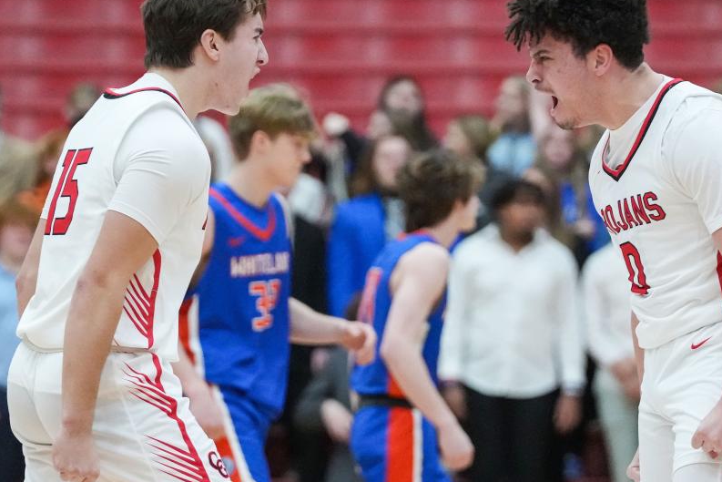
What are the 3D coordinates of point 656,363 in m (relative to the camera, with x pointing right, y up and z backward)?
(0.84, -0.35, -7.13)

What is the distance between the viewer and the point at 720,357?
267 inches

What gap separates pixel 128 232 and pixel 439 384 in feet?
27.6

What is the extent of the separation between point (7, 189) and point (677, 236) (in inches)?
374

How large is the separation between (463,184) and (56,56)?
1359cm

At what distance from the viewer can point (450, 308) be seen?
14669mm

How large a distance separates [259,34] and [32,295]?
97cm

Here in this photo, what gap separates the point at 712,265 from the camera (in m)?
6.84

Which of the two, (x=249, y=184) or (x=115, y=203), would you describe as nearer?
(x=115, y=203)

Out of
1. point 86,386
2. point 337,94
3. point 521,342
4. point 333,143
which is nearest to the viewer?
point 86,386

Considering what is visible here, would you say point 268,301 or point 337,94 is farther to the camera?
point 337,94

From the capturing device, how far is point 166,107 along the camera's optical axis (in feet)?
21.2

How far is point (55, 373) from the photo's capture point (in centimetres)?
634

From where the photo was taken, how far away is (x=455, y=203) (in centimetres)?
1086

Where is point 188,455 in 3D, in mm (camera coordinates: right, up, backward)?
(-438, -542, -6392)

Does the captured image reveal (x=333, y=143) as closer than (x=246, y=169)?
No

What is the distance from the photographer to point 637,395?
556 inches

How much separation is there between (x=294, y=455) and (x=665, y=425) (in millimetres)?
8108

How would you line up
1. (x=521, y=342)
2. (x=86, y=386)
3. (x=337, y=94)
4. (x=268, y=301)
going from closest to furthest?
(x=86, y=386)
(x=268, y=301)
(x=521, y=342)
(x=337, y=94)

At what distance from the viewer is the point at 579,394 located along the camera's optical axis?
14554 mm

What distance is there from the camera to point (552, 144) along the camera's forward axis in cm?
1619

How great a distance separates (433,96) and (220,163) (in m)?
6.54

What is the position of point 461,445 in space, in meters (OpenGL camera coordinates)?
(0.40, -0.82, -10.16)
